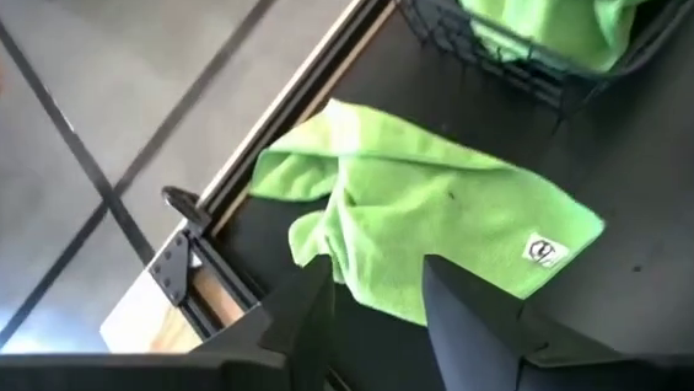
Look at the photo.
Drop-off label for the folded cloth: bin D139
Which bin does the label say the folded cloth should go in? The folded cloth should go in bin D139.
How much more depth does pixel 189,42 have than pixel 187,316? Taking pixel 187,316 as the reference, pixel 189,42 is farther away by 140.4 cm.
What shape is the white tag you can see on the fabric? The tag is roughly rectangular, with a dark round logo on it.
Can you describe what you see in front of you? A green cloth lies partly folded on a dark surface, just beyond my two dark gripper fingers. A black wire basket with more green fabric in it is at the top right. To the left, past the edge of the surface, is a grey tiled area with dark lines.
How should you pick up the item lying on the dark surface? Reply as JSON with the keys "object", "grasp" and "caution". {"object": "green cloth", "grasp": "pinch a raised fold between the two fingers and lift slowly", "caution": "avoid pressing the fingertips hard into the surface beneath"}
